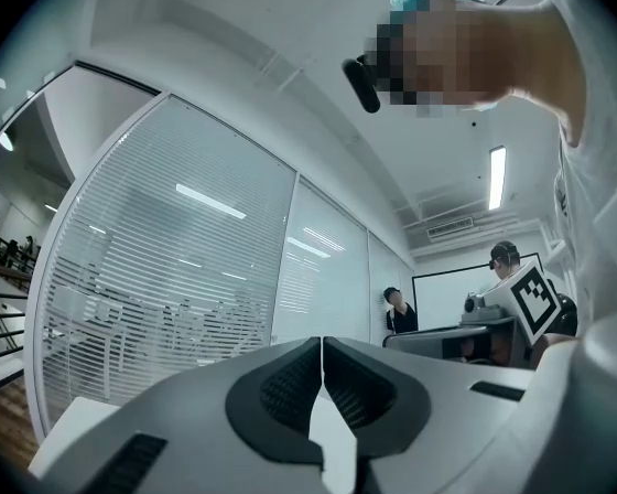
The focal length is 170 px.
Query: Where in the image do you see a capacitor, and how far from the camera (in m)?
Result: There isn't a capacitor in this view.
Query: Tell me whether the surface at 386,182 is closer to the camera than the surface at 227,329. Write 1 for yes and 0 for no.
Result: 0
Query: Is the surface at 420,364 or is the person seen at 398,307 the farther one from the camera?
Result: the person seen at 398,307
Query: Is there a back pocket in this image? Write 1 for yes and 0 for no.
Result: 0
